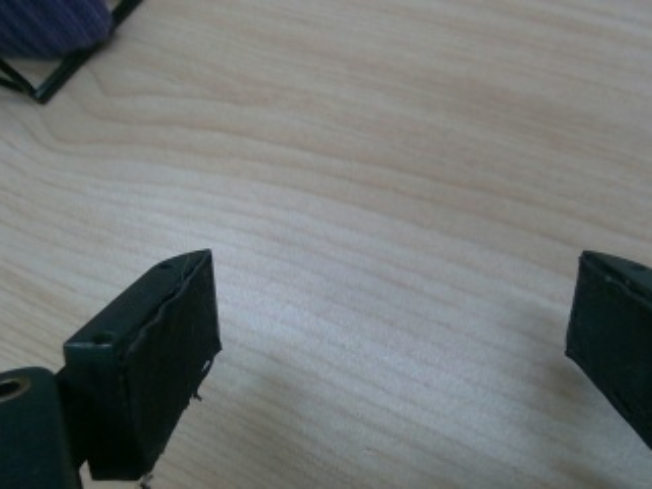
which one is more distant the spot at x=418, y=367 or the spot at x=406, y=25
the spot at x=406, y=25
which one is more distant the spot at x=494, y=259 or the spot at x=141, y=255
the spot at x=141, y=255
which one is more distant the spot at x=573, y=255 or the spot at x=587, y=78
the spot at x=587, y=78
